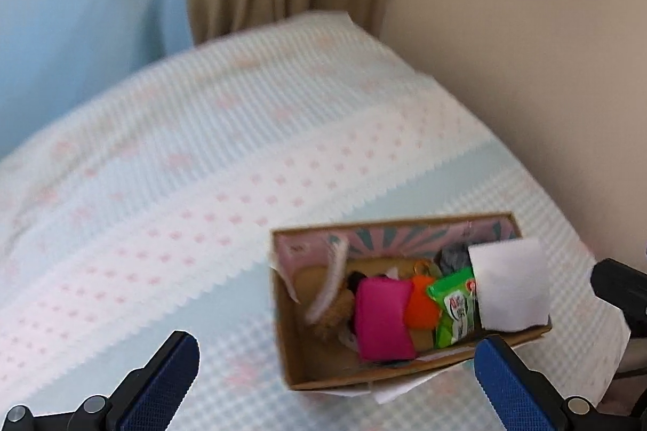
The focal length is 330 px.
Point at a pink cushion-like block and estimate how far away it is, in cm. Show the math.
Position in the image: (383, 338)
Edges: (355, 320), (403, 317)
Apparent size = √((403 − 355)² + (320 − 317)²) = 48 px
Real size ≈ 5.6 cm
Distance = focal length × real size / apparent size = 330 × 5.6 / 48 = 38.5 cm
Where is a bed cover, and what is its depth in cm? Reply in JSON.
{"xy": [125, 227], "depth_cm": 44.2}
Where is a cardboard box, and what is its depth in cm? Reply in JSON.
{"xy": [312, 364], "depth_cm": 38.9}
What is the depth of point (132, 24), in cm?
54.8
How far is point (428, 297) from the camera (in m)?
0.381
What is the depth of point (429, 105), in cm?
63.4
